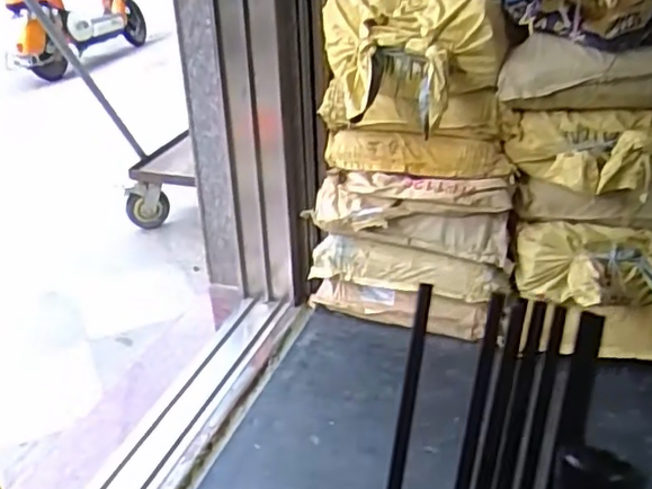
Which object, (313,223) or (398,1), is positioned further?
(313,223)

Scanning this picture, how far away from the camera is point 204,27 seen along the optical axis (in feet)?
5.395

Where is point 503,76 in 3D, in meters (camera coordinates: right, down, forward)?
(0.358, -0.339, 1.419)

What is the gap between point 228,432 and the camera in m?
1.456

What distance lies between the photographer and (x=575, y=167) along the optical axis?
1386mm

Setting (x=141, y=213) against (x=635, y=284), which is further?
(x=141, y=213)

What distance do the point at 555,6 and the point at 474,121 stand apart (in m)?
0.306

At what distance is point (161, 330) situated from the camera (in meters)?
1.933

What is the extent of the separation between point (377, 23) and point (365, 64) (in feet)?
0.285

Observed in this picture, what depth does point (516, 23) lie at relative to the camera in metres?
1.363

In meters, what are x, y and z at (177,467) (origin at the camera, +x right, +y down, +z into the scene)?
(-0.288, 0.431, 1.383)

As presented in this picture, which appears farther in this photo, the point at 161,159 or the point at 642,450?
the point at 161,159

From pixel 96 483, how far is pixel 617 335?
3.725ft

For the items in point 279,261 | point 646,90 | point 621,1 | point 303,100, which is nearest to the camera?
point 621,1

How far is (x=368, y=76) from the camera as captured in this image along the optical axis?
1.425 m

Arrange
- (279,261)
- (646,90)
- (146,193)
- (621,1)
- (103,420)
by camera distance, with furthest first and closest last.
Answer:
(146,193) > (279,261) > (103,420) > (646,90) > (621,1)

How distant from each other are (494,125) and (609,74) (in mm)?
257

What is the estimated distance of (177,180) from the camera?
7.998ft

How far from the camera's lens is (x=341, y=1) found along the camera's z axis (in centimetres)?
145.2

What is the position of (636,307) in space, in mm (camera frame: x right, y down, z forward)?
(702, 141, 1587)

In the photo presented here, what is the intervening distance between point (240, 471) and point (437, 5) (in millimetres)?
980

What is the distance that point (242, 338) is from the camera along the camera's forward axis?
1730mm

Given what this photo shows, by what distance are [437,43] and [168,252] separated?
4.374 ft
